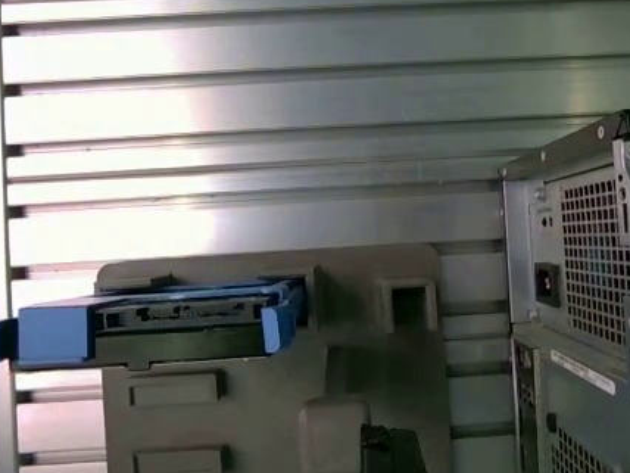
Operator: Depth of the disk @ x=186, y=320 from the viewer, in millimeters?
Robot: Depth: 228 mm.
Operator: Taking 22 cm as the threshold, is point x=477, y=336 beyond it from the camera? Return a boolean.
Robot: True
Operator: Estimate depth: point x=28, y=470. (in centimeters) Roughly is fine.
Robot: The camera is 39 cm from point x=28, y=470.
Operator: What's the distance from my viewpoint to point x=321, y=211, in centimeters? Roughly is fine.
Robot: Point x=321, y=211 sits about 38 cm away.
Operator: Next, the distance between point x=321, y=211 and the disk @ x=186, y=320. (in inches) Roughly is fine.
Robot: About 7 in apart.
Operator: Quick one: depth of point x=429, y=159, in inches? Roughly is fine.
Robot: Its depth is about 15 in.
